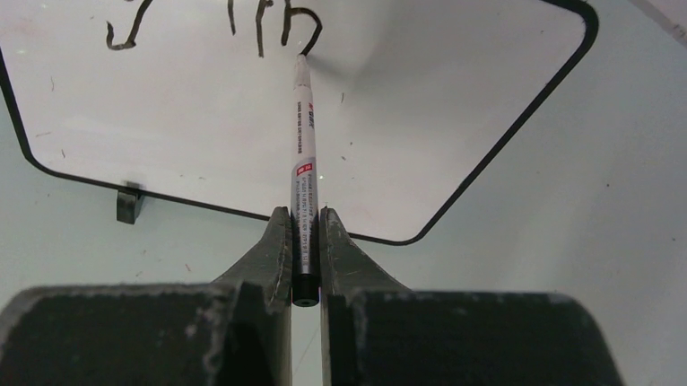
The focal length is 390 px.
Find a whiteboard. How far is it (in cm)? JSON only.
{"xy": [146, 44], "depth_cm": 20.1}
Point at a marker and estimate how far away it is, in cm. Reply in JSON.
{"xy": [308, 256], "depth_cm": 9.4}
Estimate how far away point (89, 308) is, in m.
0.033
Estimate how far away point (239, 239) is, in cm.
31.5
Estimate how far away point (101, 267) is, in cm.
29.5
